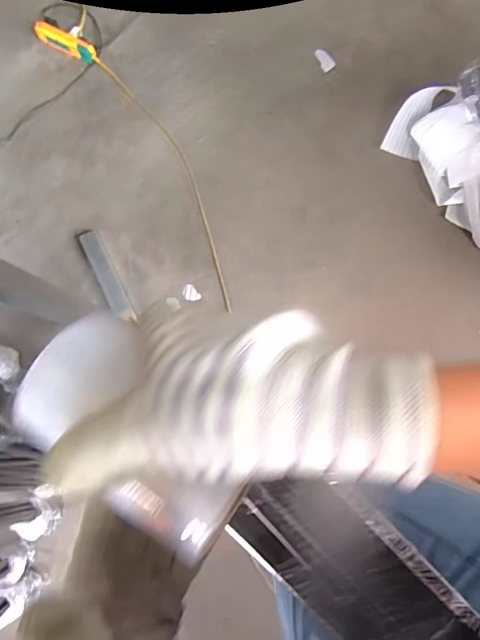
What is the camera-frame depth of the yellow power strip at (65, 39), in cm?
125.5
